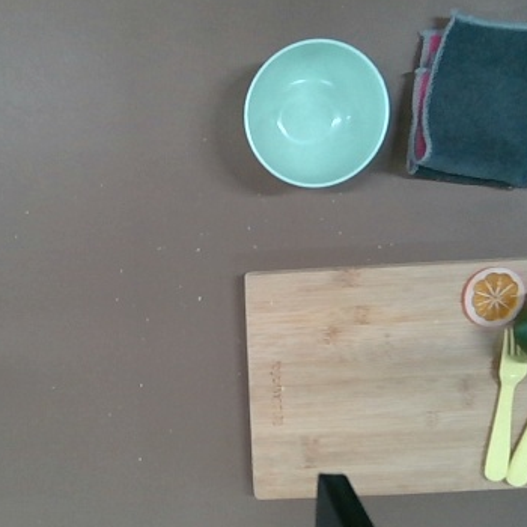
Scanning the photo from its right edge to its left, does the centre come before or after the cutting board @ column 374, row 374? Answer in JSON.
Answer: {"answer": "after"}
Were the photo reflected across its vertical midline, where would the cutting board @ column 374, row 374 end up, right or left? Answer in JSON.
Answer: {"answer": "left"}
